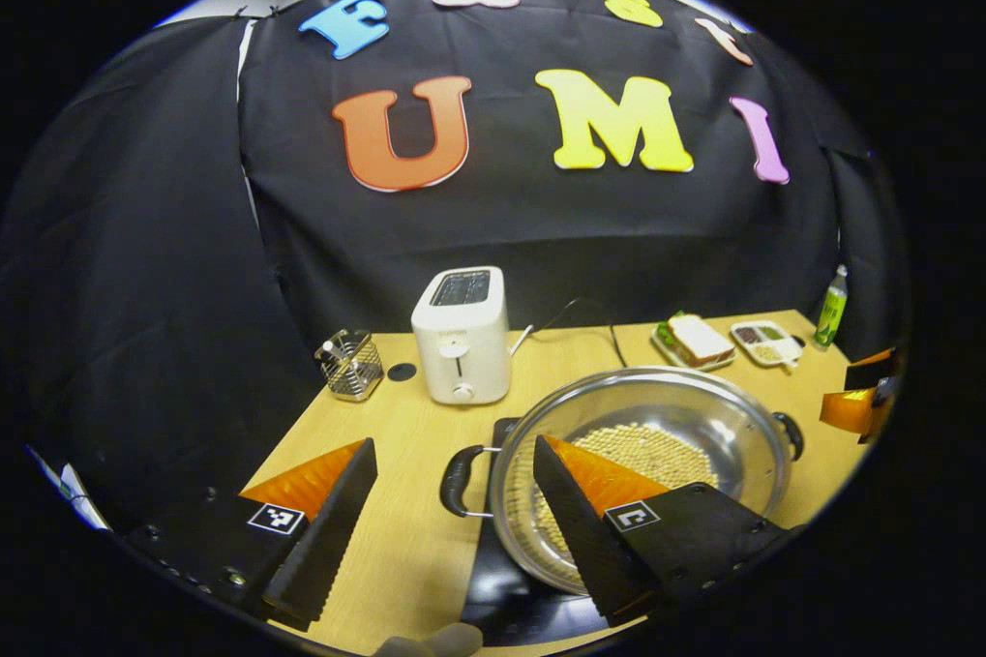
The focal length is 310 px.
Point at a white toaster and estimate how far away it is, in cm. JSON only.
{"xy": [463, 333], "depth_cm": 37.7}
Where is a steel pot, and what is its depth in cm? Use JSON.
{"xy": [694, 415], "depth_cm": 24.3}
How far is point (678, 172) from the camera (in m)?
0.484
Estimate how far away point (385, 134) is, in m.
0.531
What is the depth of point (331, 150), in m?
0.550
